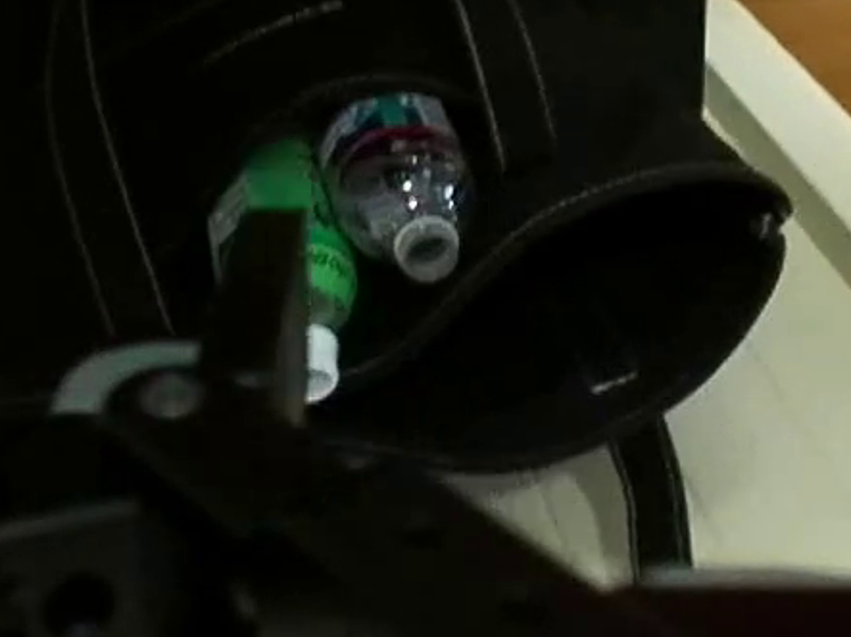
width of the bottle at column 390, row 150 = 6.7 cm
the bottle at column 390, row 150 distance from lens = 64.6 cm
